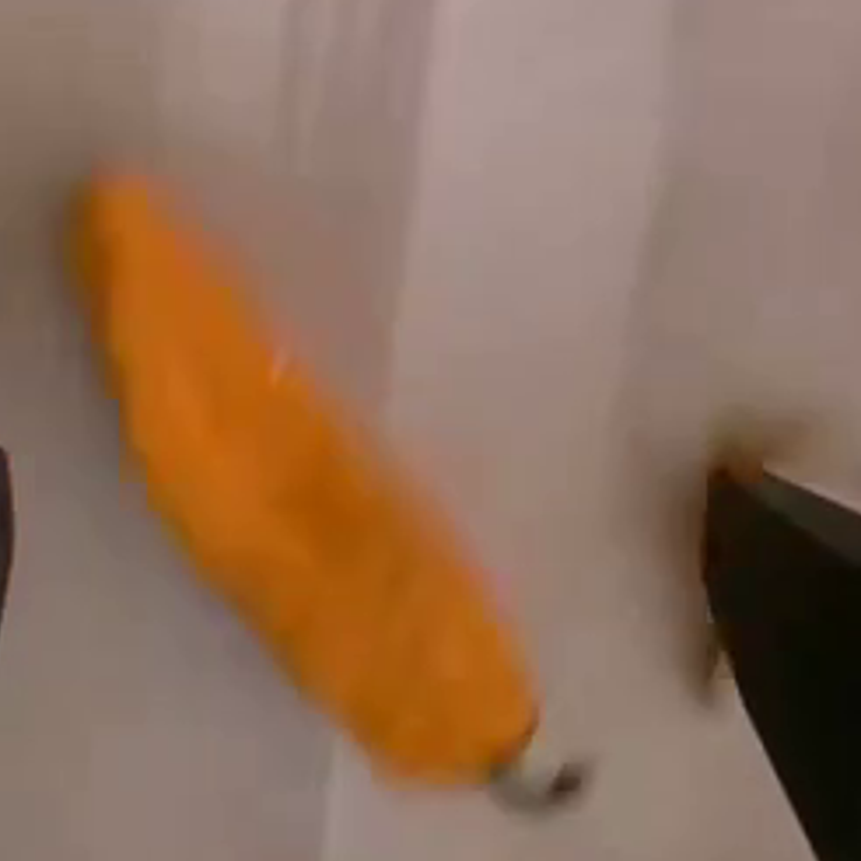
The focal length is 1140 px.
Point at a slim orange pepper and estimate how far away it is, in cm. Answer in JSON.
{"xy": [288, 495], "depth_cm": 18.6}
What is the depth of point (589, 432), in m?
0.22
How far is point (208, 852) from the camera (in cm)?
22.9
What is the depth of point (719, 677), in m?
0.24
